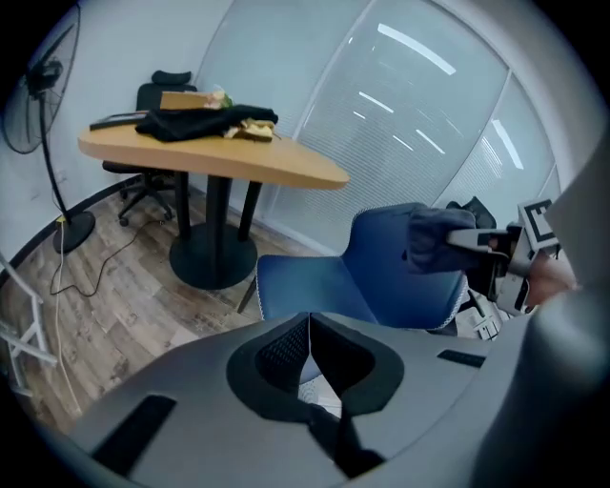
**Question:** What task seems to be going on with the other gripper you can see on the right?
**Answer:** The other gripper seems to be picking up or moving a dark blue piece of fabric by the chair.

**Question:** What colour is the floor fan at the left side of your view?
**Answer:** The floor fan is black.

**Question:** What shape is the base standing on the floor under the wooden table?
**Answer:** The base under the table is round, like a flat disc.

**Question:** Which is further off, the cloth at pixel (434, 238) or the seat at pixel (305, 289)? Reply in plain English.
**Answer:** The more distant is the seat.

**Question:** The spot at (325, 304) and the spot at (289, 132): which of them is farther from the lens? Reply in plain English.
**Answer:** The spot at (289, 132) is further away.

